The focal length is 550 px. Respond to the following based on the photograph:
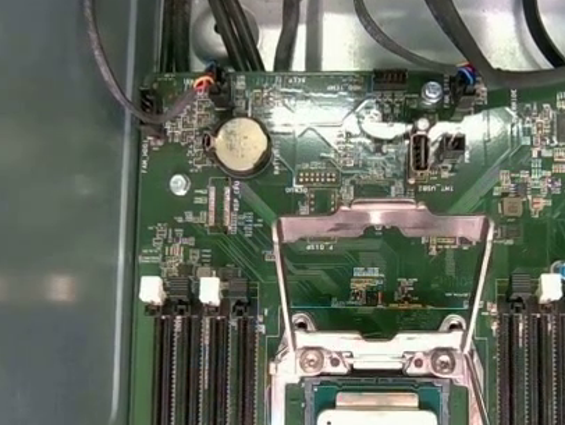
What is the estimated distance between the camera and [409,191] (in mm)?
202

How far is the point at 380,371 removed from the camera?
18.8 cm

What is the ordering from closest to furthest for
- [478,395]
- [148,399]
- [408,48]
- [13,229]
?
[13,229] → [478,395] → [148,399] → [408,48]

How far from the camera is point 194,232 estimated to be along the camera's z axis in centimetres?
21.1

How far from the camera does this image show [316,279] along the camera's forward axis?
201mm

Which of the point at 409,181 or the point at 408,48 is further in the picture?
the point at 408,48

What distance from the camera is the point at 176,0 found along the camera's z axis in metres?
0.24

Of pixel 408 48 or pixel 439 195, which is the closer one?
pixel 439 195

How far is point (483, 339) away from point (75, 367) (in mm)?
136

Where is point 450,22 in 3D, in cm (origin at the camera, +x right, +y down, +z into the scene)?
(5.0, -5.6, 16.4)

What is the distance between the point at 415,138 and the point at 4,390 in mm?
146

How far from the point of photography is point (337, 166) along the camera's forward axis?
0.681 feet

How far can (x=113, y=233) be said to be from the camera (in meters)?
0.20

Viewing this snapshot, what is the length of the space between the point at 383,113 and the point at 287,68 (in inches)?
1.85

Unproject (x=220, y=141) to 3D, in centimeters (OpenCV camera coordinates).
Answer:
(-2.2, -2.6, 21.0)

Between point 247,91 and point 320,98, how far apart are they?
0.093ft

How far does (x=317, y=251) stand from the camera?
203mm
